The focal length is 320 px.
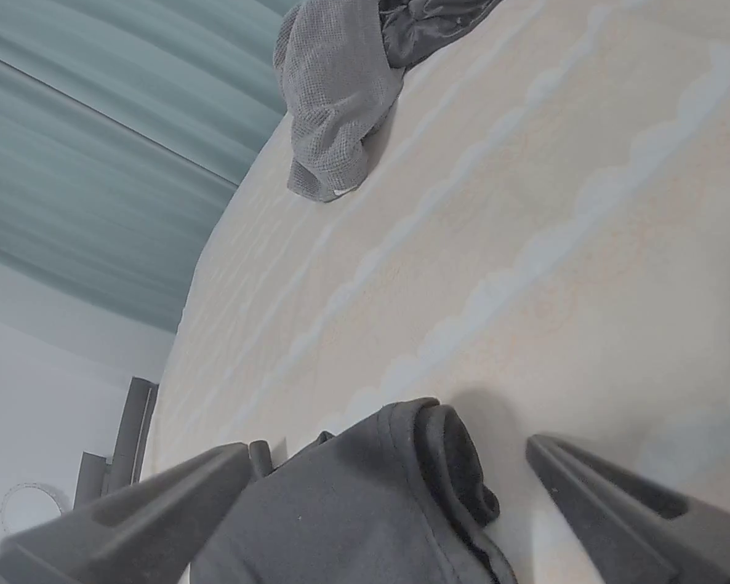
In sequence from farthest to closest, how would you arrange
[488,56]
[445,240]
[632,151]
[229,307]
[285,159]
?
[285,159], [229,307], [488,56], [445,240], [632,151]

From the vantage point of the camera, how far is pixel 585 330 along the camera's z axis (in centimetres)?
8.5

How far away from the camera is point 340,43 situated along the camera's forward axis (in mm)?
244

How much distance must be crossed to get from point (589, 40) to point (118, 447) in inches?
108.01

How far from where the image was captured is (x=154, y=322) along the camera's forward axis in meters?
2.320

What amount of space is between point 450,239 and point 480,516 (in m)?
0.114

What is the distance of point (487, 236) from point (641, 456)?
98 millimetres

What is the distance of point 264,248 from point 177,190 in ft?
4.804

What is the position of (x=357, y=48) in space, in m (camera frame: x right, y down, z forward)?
(-0.008, -0.224, 0.250)

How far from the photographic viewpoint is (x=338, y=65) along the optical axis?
0.796 ft

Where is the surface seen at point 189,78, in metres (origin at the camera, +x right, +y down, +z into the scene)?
(-0.765, -0.913, 1.115)

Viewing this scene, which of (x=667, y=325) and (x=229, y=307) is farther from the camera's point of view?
(x=229, y=307)

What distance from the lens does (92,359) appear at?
1909mm

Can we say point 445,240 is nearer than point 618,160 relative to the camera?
No

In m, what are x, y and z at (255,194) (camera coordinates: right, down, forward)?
(-0.257, -0.228, 0.711)

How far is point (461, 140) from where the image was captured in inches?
6.57

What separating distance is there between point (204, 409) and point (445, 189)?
415mm

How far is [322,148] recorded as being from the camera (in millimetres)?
238

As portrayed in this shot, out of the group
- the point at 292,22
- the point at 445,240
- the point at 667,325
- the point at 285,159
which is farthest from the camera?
the point at 285,159

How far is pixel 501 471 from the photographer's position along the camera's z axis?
0.090m

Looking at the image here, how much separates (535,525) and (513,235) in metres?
0.102

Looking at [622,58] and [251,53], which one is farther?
[251,53]

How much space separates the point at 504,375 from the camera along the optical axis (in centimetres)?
10.2
